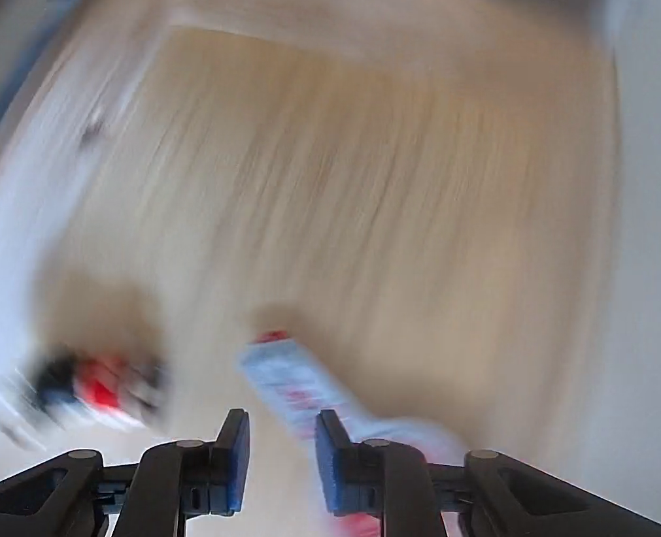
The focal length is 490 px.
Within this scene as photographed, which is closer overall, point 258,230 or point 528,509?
point 528,509

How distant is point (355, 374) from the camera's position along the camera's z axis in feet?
0.675

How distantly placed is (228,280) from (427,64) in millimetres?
159

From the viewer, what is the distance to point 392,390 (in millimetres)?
205

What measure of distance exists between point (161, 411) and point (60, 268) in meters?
0.082

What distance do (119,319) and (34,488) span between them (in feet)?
0.452

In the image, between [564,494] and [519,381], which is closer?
[564,494]

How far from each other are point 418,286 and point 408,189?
0.157 feet

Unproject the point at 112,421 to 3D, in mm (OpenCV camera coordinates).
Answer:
(-94, 66, 189)

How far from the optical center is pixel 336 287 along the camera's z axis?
0.214 metres

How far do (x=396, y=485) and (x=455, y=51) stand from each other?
0.729ft

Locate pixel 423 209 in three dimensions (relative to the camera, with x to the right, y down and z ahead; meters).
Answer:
(0.044, -0.028, 0.228)

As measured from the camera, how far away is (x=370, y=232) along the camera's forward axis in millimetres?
222

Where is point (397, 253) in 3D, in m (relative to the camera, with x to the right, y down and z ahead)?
(0.030, -0.007, 0.221)

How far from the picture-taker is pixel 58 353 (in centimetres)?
19.3

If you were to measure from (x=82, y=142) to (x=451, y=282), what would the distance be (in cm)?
18.2

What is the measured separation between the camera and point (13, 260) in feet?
0.606

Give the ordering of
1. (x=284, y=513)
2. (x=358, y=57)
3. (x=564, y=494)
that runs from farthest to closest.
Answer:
(x=358, y=57), (x=284, y=513), (x=564, y=494)

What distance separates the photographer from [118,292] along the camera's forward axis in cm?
20.3

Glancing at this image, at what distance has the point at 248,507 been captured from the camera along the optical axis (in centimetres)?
18.8

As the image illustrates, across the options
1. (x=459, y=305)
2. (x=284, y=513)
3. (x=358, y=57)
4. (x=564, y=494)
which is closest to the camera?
(x=564, y=494)

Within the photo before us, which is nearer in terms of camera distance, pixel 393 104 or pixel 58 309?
pixel 58 309

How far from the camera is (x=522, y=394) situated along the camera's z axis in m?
0.205
